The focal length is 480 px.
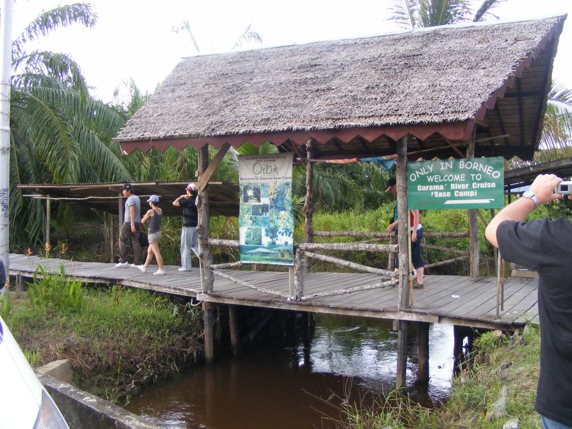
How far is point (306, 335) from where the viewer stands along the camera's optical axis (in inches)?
380

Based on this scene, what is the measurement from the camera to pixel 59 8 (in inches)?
564

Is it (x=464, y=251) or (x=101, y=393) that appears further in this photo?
(x=464, y=251)

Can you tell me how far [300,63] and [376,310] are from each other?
4.28 m

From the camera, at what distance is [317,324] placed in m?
11.1

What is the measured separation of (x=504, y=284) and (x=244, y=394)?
176 inches

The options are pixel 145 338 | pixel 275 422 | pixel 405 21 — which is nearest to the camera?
pixel 275 422

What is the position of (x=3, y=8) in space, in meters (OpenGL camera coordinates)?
(-3.80, 2.77, -6.47)

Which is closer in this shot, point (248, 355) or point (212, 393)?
point (212, 393)

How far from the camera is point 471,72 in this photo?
6008 millimetres

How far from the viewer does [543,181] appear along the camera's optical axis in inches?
87.7

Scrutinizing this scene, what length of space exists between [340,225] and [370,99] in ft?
25.8

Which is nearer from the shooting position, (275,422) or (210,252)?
(275,422)

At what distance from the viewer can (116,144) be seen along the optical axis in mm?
15883

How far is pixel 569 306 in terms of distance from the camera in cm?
209

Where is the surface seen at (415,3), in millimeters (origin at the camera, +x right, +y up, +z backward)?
(3782, 6151, -14023)

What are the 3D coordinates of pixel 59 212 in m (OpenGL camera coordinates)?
(-6.89, 0.06, -14.62)

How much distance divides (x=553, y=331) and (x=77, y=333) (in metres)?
6.42

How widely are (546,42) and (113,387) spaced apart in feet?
24.9

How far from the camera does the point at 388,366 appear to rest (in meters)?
7.68

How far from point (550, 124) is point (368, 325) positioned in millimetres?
6422

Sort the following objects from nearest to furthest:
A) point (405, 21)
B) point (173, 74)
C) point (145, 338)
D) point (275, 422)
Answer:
point (275, 422) < point (145, 338) < point (173, 74) < point (405, 21)

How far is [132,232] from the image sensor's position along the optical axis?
992cm
